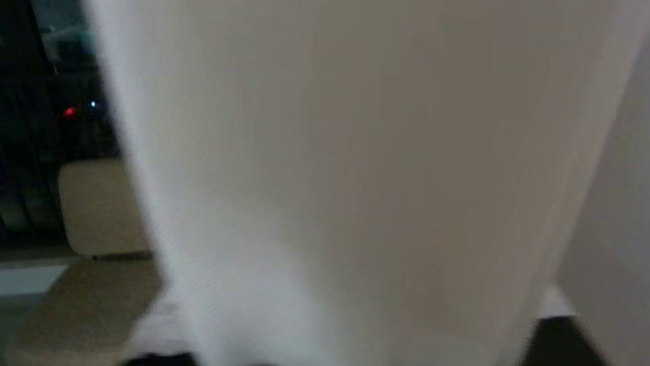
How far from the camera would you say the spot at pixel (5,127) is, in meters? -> 1.666 meters
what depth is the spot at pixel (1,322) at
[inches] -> 69.5 inches
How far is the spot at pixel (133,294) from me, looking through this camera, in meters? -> 1.489 meters
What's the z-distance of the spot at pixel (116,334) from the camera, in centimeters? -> 131.9 centimeters
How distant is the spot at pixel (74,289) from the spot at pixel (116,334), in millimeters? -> 322 millimeters
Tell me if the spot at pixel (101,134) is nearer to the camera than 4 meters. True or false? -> True
